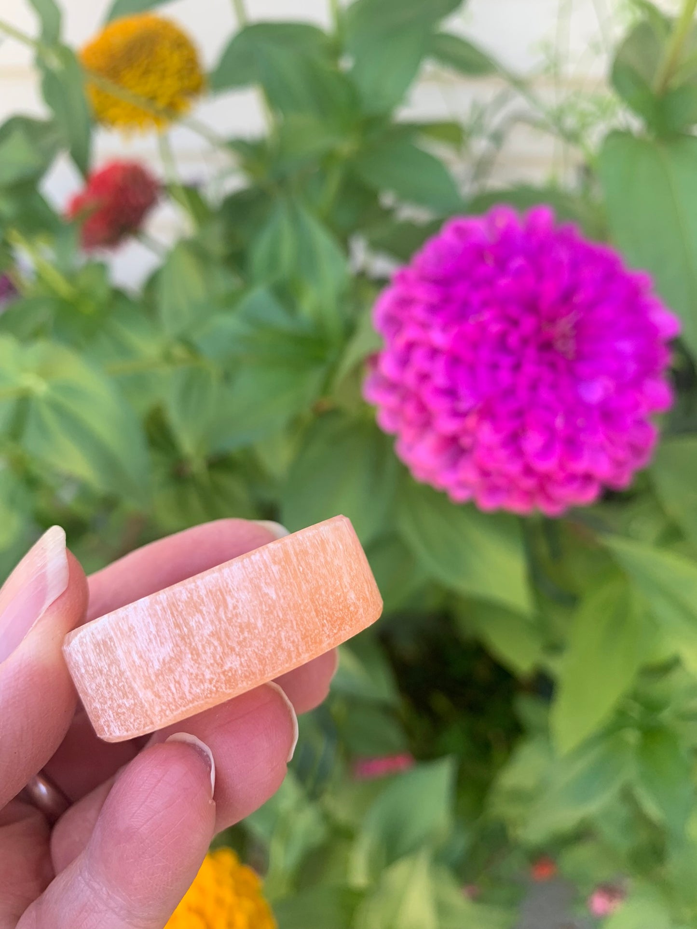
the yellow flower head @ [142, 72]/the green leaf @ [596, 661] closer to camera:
green leaf
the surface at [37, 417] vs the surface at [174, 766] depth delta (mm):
93
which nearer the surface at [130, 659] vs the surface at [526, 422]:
surface at [130, 659]
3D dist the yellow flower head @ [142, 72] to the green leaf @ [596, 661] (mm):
289
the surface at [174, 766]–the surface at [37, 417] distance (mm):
139
